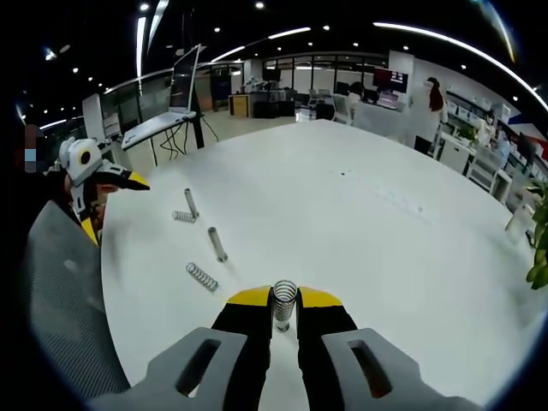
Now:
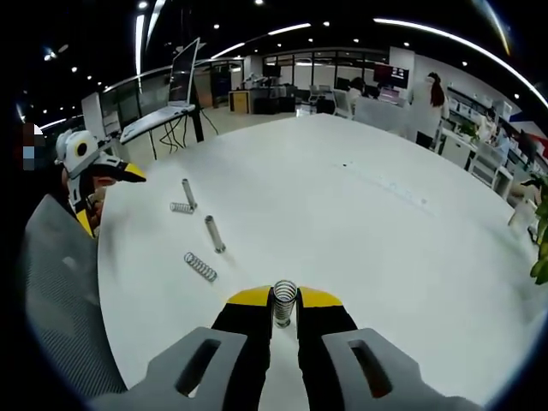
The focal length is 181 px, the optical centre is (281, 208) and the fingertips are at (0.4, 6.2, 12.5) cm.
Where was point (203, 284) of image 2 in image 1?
[204, 293]
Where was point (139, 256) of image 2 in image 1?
[141, 264]
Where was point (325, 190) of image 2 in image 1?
[324, 199]
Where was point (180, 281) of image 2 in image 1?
[181, 289]
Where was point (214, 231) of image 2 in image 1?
[216, 241]
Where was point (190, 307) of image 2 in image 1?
[191, 315]
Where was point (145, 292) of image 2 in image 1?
[149, 299]
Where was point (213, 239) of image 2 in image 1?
[215, 248]
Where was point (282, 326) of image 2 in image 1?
[281, 331]
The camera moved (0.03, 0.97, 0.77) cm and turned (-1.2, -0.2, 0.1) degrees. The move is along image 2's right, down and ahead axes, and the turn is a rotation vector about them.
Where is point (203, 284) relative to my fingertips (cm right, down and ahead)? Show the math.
Match in image 1: (204, 293)
Lens distortion: too large to triangulate
Depth ~ 19.5 cm
Right of the camera ~ -9.6 cm
Down from the camera ~ 9.3 cm
From the fingertips = (right, down, depth) - fingertips = (-9.6, 9.3, 19.5) - (0.4, 6.2, 12.5) = (-10.0, 3.1, 7.0) cm
Is that point where the fingertips would close? no
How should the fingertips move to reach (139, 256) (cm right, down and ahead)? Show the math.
Match in image 1: (141, 264)
Lens distortion: too large to triangulate
Depth ~ 21.7 cm
Right of the camera ~ -22.8 cm
Down from the camera ~ 7.6 cm
From the fingertips = (right, down, depth) - fingertips = (-22.8, 7.6, 21.7) - (0.4, 6.2, 12.5) = (-23.2, 1.4, 9.2) cm
Is that point where the fingertips would close? no
